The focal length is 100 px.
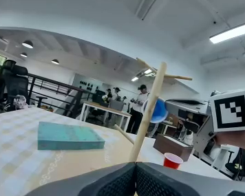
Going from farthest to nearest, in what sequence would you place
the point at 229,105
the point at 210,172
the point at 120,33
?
the point at 120,33 > the point at 210,172 > the point at 229,105

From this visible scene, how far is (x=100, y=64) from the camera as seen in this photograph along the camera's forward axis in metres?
5.11

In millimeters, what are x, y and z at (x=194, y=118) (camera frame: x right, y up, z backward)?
(148, -38, -181)

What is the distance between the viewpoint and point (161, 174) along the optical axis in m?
0.06

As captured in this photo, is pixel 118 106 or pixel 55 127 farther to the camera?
pixel 118 106

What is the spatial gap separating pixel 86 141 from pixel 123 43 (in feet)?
9.79

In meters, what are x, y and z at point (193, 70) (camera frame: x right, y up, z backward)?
(2.553, 1.077, -3.287)

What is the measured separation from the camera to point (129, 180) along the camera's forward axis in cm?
7.8

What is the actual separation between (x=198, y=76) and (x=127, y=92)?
3.37 m

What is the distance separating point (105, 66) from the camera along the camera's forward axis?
5159 millimetres

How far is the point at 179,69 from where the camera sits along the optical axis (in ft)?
10.40

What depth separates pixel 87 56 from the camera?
4774 millimetres

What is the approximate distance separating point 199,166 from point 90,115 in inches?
154.30

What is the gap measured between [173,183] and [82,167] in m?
0.29

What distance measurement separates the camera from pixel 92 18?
261.7 centimetres

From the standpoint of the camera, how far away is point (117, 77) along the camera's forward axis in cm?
536.0

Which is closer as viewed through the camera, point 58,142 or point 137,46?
point 58,142
